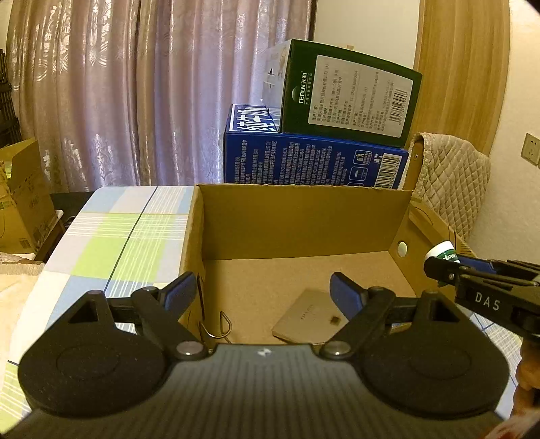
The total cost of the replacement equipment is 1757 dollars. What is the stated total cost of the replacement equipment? The stated total cost of the replacement equipment is 1757 dollars.
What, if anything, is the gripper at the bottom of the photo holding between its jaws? The gripper does not appear to be holding anything.
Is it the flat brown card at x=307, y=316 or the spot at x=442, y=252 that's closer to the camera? spot at x=442, y=252
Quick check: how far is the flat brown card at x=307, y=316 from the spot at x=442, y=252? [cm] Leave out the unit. 18.8
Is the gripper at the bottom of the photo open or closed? Open
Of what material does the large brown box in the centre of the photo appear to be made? Cardboard
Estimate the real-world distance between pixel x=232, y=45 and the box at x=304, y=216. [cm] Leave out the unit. 110.9
